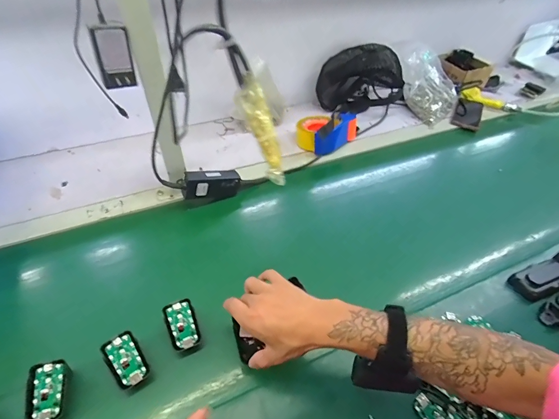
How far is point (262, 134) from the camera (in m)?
0.212
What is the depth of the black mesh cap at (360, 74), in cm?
92.2
